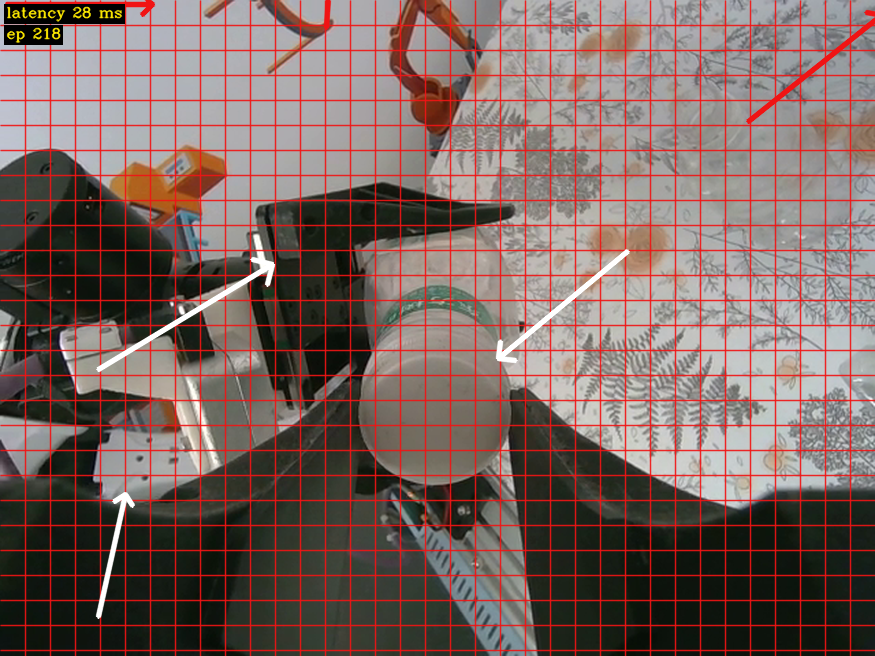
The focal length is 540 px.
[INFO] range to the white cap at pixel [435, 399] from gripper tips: 1.5cm
